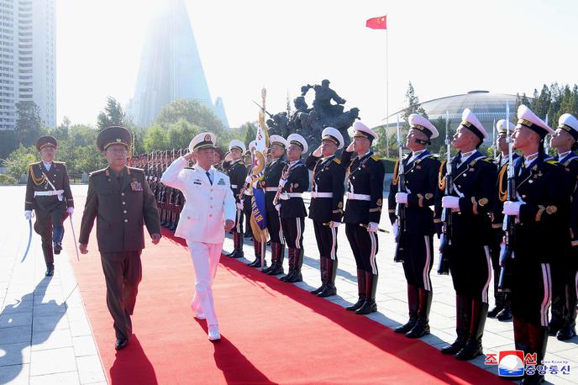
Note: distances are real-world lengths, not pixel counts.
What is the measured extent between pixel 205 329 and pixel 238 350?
0.72 m

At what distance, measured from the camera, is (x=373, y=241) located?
5.92 metres

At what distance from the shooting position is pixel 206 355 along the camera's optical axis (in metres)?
4.56

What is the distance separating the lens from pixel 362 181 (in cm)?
593

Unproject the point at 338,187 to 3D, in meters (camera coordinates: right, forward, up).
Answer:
(0.62, 6.58, 0.07)

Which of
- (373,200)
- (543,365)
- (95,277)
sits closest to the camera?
(543,365)

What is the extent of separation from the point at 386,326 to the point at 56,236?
522cm

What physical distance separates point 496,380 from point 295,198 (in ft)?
13.5

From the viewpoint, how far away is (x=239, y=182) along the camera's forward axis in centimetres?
1070

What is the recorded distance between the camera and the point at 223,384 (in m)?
3.90

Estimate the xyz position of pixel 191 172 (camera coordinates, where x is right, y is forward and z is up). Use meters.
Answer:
(-0.95, 5.20, 0.19)

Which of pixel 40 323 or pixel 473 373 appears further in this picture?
pixel 40 323

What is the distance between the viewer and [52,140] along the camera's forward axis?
8094 millimetres

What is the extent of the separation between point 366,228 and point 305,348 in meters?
1.65

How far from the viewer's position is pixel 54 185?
8.03m

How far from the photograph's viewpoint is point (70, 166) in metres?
58.9

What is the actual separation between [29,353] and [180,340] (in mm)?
1271

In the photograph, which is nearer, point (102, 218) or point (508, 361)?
point (508, 361)

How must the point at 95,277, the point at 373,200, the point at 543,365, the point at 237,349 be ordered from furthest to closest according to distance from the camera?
the point at 95,277, the point at 373,200, the point at 237,349, the point at 543,365

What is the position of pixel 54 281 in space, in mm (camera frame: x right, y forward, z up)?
(-3380, 7688, -1276)

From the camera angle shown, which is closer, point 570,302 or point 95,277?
point 570,302

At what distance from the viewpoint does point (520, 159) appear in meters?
4.22

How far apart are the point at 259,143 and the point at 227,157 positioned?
299cm
